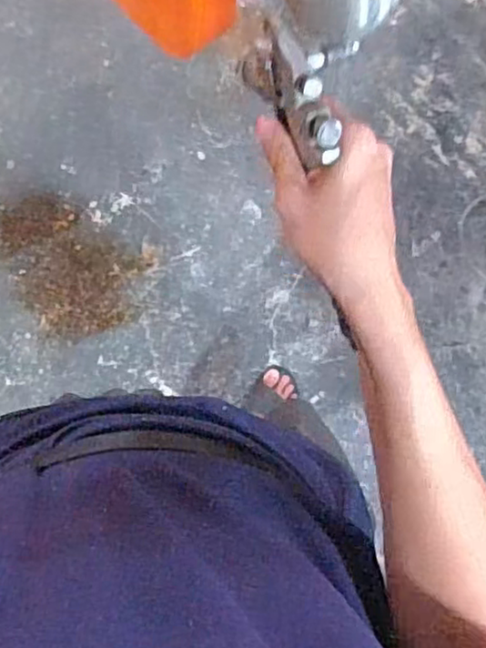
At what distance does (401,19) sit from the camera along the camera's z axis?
1459 mm

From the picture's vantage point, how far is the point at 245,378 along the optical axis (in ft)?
4.54

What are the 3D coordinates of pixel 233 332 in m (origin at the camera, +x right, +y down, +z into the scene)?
(-0.020, 0.019, 1.392)

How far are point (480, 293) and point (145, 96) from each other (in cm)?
80.8

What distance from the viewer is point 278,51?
0.39 m

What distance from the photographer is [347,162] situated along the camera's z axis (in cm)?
38.6

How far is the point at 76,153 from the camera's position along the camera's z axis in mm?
1374

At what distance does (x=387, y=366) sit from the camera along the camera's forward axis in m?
0.38

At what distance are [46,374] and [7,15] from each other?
2.392ft

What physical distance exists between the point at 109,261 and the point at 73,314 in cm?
13.2

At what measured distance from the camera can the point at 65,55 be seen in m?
1.37

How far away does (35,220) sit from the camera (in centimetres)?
136.8

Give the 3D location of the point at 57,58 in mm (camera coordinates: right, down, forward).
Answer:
(-377, -540, 1372)

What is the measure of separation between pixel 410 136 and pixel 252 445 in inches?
44.10

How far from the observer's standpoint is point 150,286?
4.508 feet

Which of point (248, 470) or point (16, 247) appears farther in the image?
point (16, 247)

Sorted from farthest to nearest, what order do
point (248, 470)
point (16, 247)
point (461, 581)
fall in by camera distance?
point (16, 247) > point (248, 470) > point (461, 581)

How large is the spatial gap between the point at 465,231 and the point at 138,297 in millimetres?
705

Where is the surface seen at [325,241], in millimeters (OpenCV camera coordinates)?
(48, -48, 390)

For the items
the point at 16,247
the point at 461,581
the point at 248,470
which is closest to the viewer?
the point at 461,581

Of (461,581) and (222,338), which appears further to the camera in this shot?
(222,338)

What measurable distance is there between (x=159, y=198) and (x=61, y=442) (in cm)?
99.7
